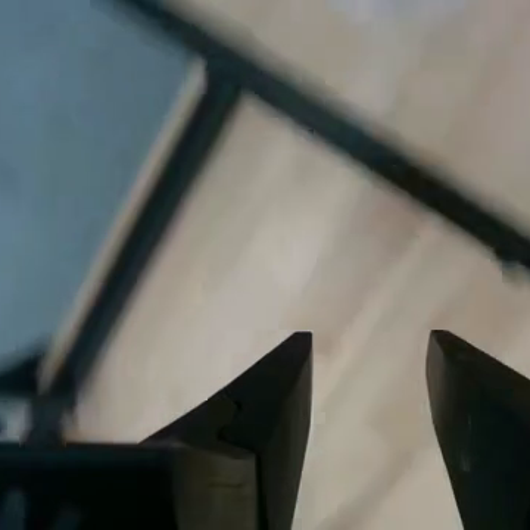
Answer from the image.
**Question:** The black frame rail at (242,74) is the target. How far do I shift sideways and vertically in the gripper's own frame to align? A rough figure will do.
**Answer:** 4 cm to the left and 6 cm up

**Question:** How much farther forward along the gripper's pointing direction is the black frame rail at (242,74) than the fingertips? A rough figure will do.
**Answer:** 6 cm

